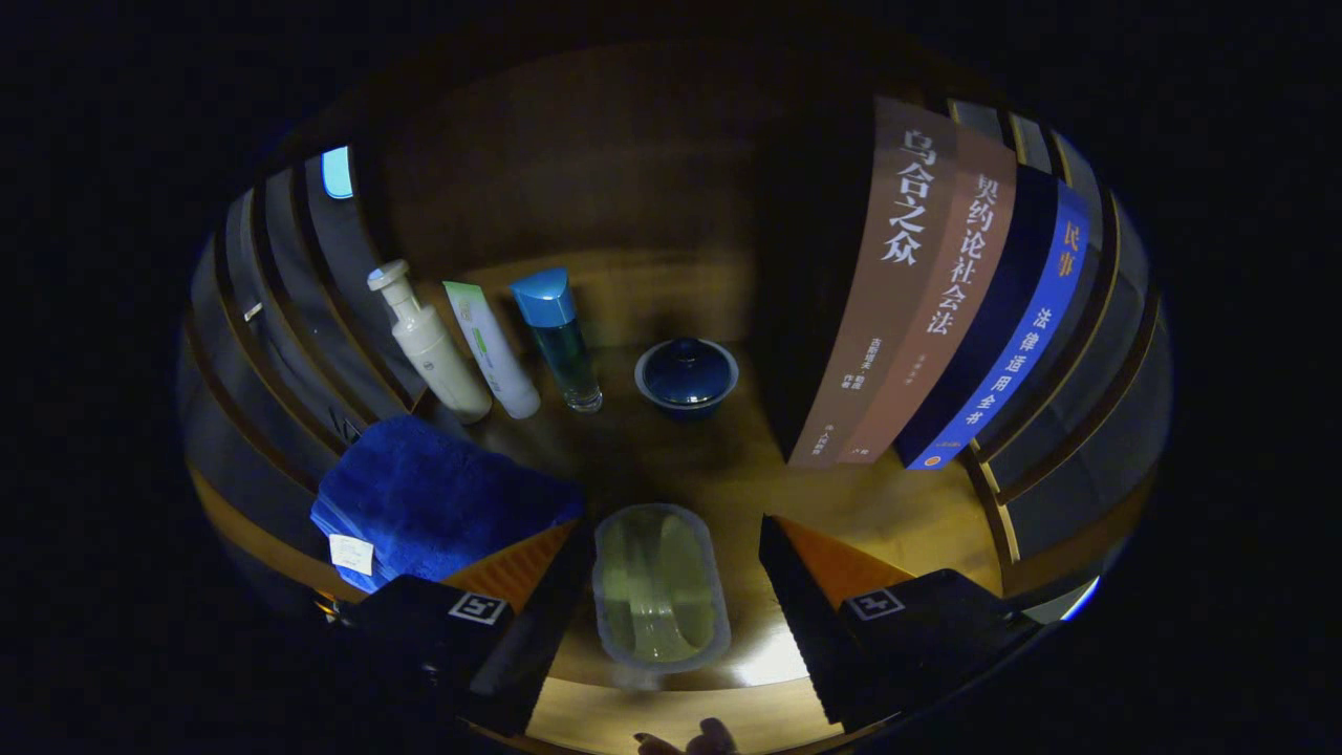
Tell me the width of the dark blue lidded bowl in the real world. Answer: 7.5 cm
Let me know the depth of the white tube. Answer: 23.1 cm
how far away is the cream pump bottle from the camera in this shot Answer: 21.7 cm
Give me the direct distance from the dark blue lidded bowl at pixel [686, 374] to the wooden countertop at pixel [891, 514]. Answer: 19.2 cm
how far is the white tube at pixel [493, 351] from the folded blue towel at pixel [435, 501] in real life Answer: 13.3 cm
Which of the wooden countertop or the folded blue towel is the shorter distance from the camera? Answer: the folded blue towel
